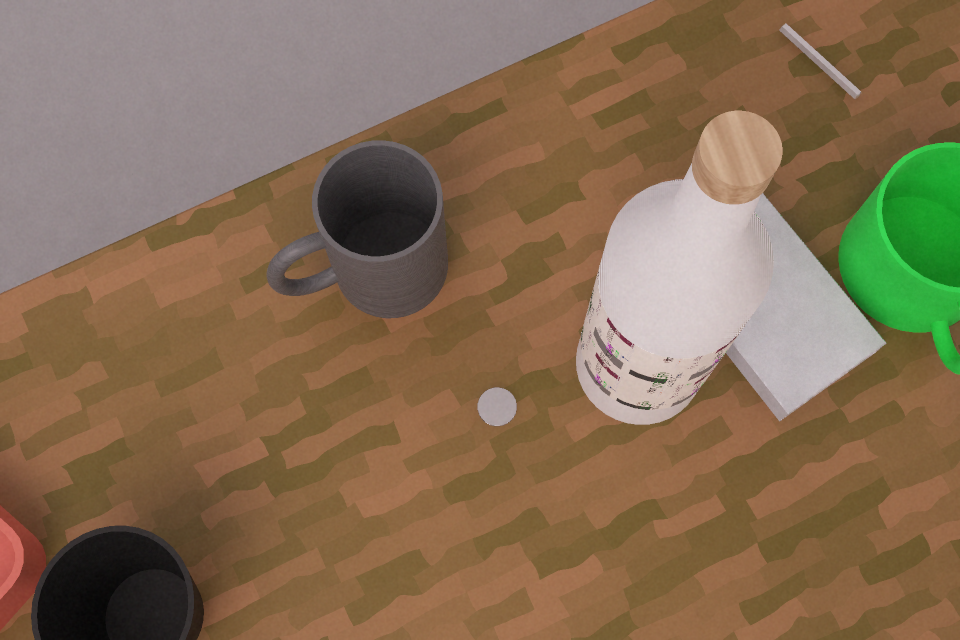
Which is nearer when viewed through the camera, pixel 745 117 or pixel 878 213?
pixel 745 117

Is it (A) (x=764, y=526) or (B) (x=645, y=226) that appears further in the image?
(A) (x=764, y=526)

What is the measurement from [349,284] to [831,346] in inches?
11.09

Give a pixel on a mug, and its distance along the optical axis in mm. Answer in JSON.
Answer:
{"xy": [374, 220], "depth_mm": 749}

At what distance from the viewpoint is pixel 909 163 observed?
0.69m

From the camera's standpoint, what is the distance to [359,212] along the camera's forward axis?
2.408ft

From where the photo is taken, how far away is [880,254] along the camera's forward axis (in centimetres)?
67.8

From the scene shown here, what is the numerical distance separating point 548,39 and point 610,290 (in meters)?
1.19

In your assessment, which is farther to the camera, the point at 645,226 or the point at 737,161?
the point at 645,226

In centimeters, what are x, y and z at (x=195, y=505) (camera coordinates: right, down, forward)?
(-16.5, 10.7, 70.2)

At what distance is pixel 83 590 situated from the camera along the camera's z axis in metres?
0.65

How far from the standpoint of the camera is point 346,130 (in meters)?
1.64

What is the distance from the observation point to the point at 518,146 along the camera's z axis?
76.8cm

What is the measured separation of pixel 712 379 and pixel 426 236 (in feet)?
0.66

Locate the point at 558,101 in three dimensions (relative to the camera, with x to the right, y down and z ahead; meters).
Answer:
(0.050, -0.140, 0.777)

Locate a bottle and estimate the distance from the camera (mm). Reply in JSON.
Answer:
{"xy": [680, 276], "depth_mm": 510}

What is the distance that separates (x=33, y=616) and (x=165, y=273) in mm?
225

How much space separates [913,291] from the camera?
67.6 centimetres

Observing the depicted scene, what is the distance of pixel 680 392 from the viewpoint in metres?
0.64
